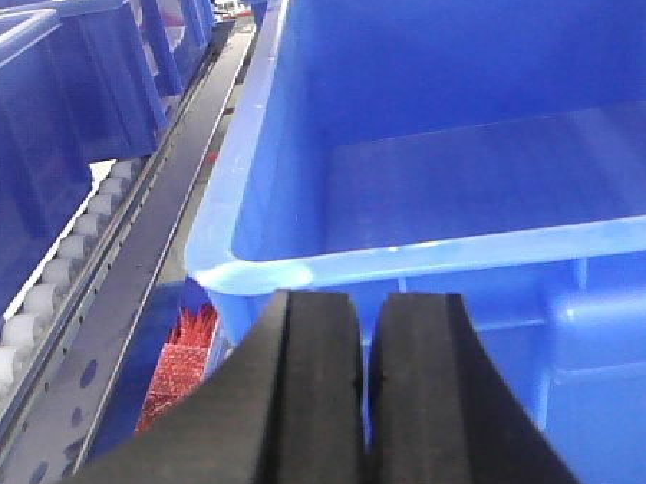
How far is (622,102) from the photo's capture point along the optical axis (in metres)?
0.612

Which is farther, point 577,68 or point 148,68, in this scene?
point 148,68

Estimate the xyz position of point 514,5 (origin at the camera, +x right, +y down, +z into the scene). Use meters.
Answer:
(0.158, -0.195, 0.568)

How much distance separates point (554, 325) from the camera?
213 mm

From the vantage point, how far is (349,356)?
0.103 metres

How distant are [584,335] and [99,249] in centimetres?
45.7

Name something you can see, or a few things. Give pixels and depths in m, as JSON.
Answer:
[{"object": "roller track", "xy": [2, 351], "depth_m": 0.475}, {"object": "large blue crate", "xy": [504, 259], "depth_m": 0.201}]

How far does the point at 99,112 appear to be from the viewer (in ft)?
2.171

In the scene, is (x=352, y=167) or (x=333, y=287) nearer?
(x=333, y=287)

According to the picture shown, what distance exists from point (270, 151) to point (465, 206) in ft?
0.765

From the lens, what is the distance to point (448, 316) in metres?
0.112

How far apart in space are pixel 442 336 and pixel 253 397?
0.030 m

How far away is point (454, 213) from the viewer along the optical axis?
52.4cm

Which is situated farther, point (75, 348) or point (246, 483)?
point (75, 348)

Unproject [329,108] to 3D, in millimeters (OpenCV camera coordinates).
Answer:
(5, -116, 610)

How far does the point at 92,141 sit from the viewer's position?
66.6 cm

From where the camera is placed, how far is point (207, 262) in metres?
0.227

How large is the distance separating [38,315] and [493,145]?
0.379 meters
